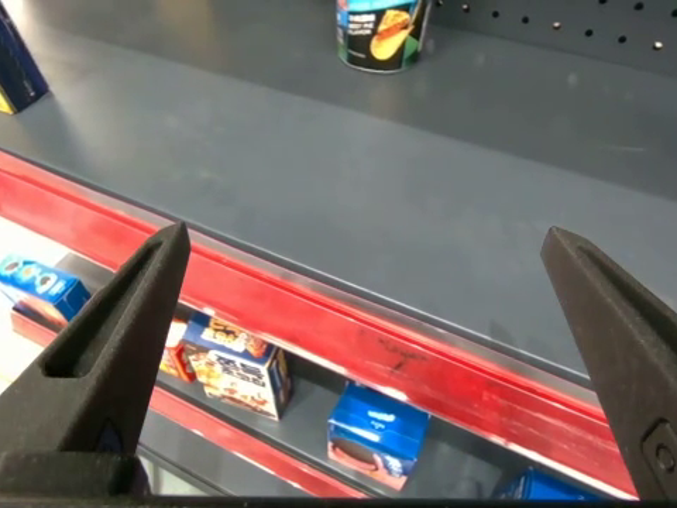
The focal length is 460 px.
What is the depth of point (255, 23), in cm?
40.3
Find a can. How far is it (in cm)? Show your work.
Pixel: (381, 23)
Opposite edges: (337, 36), (423, 36)
Size in the image = 423 - 337 = 86 px
True size ≈ 6.4 cm
Depth = focal length * true size / size in the image = 460 * 6.4 / 86 = 34.2 cm
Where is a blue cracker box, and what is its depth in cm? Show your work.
Pixel: (377, 428)
Opposite edges: (332, 415), (418, 454)
Size in the image = sqrt((418 - 332)^2 + (454 - 415)^2) = 94 px
True size ≈ 9.6 cm
Depth = focal length * true size / size in the image = 460 * 9.6 / 94 = 47.0 cm
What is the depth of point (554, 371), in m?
0.21
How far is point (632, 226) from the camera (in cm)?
27.0
